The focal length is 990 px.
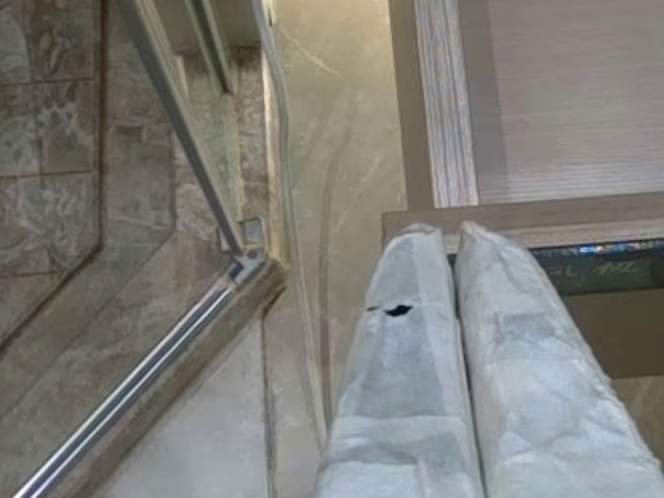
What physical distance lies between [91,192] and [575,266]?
1.670 ft

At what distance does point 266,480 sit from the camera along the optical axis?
2.232ft

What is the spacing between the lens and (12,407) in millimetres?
681

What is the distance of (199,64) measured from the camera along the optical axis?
666mm

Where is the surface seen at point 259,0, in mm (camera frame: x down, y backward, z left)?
(-166, -685, 49)

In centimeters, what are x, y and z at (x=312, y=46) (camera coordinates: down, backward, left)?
(-15.6, -78.6, 1.6)

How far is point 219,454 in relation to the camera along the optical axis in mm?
687

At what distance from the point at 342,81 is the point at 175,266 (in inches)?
7.78

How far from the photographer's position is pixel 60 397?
67.9 cm

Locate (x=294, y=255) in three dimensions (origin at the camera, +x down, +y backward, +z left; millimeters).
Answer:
(6, -733, 28)

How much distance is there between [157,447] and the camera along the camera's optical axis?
2.263 ft

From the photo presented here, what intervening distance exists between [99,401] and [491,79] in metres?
0.348

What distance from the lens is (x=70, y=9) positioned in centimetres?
78.5

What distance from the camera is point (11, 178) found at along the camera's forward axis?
739 mm

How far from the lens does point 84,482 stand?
66.9cm
